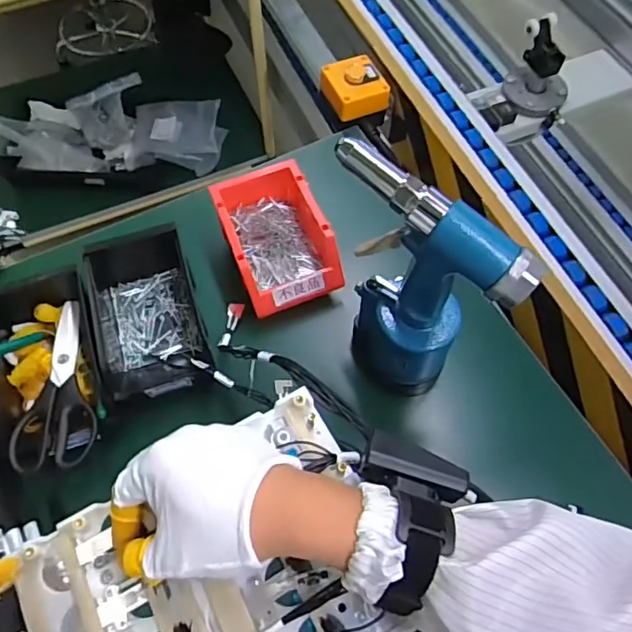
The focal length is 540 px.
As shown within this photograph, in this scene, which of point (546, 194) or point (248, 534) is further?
point (546, 194)

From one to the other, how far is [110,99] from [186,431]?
4.754 feet

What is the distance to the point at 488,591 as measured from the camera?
0.951 ft

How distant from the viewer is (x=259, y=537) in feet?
0.998

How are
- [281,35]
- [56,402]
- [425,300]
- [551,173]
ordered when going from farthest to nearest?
[281,35] → [551,173] → [56,402] → [425,300]

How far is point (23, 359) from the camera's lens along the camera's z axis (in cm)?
57.2

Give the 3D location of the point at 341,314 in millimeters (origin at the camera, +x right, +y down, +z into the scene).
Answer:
(31, -2, 644)

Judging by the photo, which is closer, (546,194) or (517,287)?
(517,287)

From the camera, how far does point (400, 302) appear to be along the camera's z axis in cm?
47.9

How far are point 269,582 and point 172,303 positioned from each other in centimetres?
35.7

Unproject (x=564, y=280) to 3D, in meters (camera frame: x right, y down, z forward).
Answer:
(0.287, -0.041, 0.624)

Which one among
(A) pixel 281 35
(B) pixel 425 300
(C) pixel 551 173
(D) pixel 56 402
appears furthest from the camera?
(A) pixel 281 35

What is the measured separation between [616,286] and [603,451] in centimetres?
75.7

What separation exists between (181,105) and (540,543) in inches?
65.72

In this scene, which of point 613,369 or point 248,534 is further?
point 613,369

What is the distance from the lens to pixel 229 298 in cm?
66.0

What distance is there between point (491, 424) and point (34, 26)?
243.0 cm

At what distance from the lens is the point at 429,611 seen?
0.993 feet

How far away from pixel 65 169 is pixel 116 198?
15.4cm

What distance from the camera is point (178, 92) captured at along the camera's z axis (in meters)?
2.162

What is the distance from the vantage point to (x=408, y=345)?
1.622ft

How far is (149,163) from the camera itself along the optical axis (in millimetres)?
1599

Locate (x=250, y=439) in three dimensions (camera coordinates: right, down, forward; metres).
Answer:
(-0.045, 0.085, 0.368)
